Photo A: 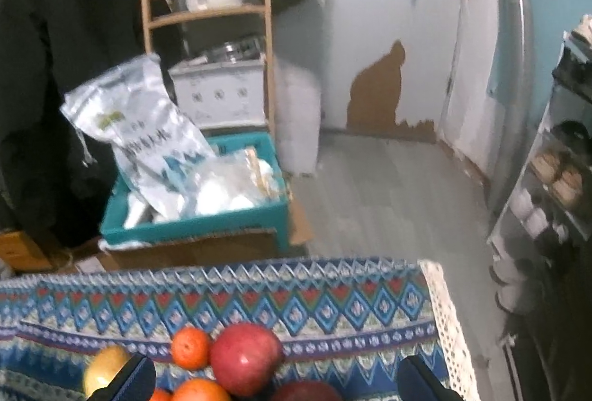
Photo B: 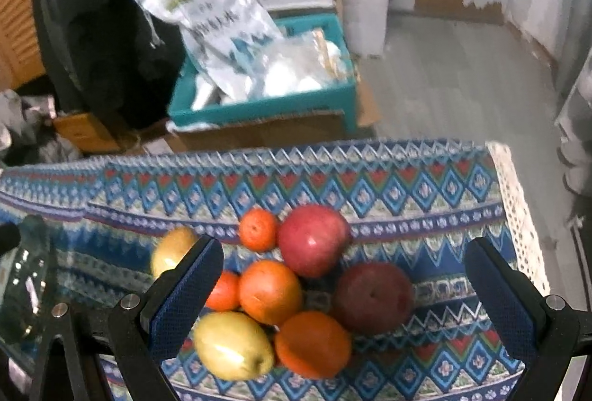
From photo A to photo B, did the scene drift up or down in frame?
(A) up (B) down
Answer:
A
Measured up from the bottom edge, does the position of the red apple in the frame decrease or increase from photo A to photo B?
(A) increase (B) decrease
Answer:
A
